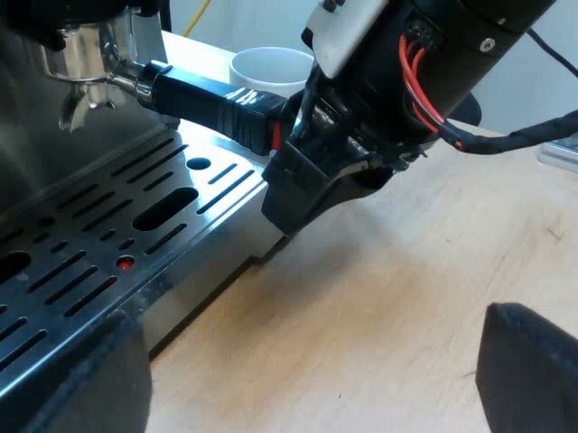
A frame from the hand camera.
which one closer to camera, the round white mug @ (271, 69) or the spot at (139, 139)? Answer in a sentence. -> The spot at (139, 139) is in front.
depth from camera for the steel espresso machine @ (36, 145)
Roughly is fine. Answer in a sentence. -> I'd estimate 357 mm.
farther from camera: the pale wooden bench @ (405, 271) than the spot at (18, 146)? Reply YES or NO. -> YES
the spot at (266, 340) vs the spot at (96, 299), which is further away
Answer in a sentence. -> The more distant is the spot at (266, 340).
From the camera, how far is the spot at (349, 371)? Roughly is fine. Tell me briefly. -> 347 mm.
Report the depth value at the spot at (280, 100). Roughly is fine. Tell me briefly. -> Maybe 274 mm.
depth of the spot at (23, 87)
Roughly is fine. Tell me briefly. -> Estimated at 335 mm.
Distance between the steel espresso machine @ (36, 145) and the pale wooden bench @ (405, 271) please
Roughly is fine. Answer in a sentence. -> I'd say 275 mm.
